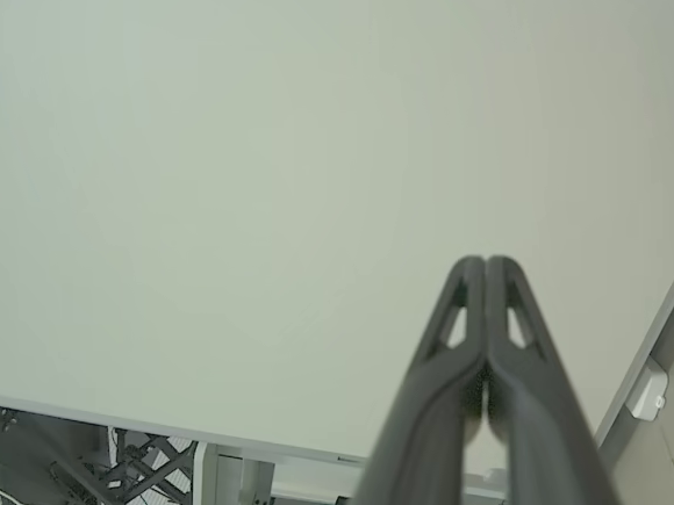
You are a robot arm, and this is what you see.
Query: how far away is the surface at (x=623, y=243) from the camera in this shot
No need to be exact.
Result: 0.74 meters.
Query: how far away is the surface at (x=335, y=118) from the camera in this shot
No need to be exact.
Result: 0.73 meters.
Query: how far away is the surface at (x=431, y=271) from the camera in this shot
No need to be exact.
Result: 0.82 meters.
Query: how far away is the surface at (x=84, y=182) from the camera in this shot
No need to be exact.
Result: 0.83 meters.
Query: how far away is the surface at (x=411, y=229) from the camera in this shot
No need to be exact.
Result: 0.78 meters.
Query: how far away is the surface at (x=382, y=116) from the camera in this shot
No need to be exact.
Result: 0.72 meters.
